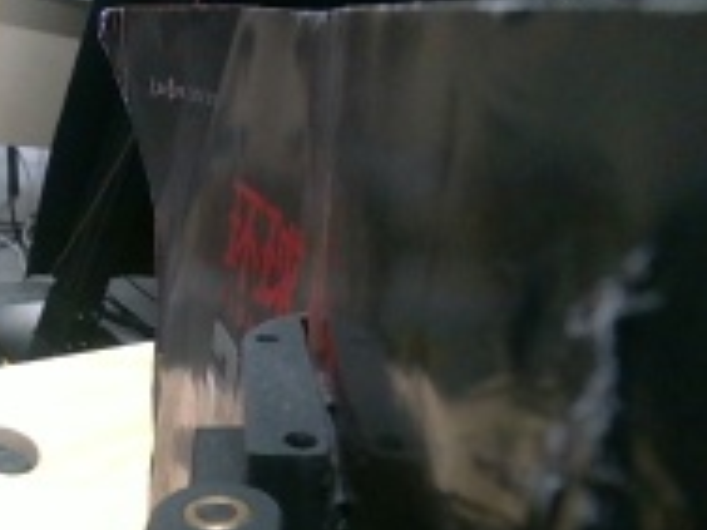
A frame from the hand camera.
How far from the camera would you say the spot at <16, 118> is?
[1] 1.73 m
[2] 3.09 m
[3] 5.54 m
[4] 9.93 m
-> 1
What's the 3D distance the spot at <212, 1> to the spot at <306, 441>?
[1] 0.79 m
[2] 1.54 m
-> 2
What depth does the camera see the spot at <95, 133> at?
[1] 3.03 m
[2] 5.84 m
[3] 0.81 m
[4] 1.57 m
-> 4
Give the depth of the spot at <276, 456> relative to the camera.
[1] 0.31 m
[2] 0.08 m
[3] 0.04 m
[4] 0.16 m
-> 2
